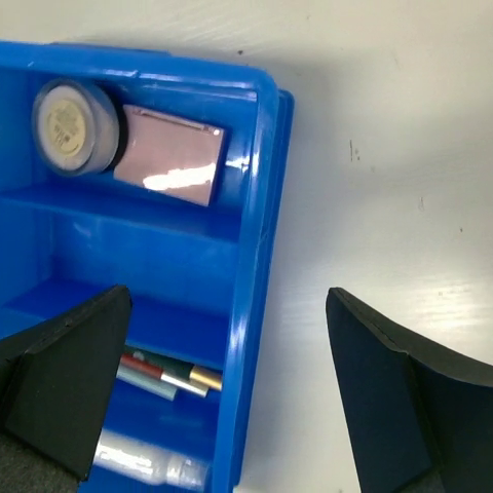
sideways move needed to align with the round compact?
left by 10.1 cm
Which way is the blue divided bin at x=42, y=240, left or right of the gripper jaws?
left
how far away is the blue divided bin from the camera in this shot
32.3 cm
